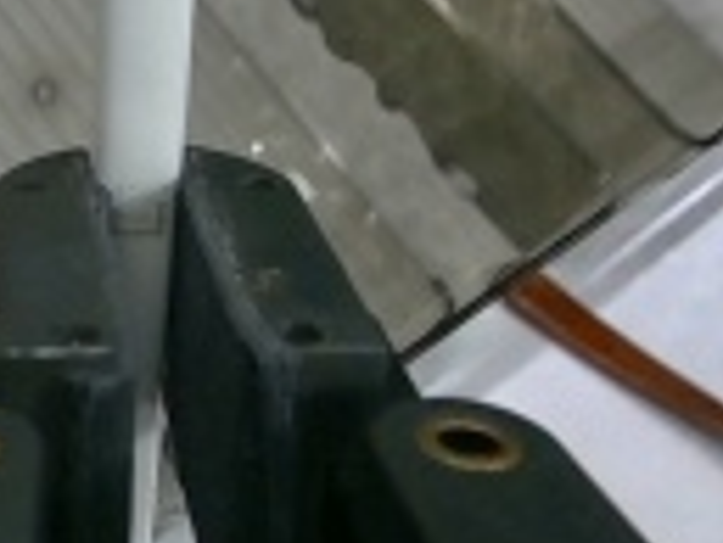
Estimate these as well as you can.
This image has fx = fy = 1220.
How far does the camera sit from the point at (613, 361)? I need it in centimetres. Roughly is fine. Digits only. 42
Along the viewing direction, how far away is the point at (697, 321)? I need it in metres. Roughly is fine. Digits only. 0.45
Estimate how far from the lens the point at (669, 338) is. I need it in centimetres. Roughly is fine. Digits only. 44
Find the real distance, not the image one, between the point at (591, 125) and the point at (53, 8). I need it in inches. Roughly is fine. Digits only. 7
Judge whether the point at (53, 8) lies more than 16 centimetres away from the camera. Yes.
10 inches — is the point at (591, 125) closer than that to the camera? No.
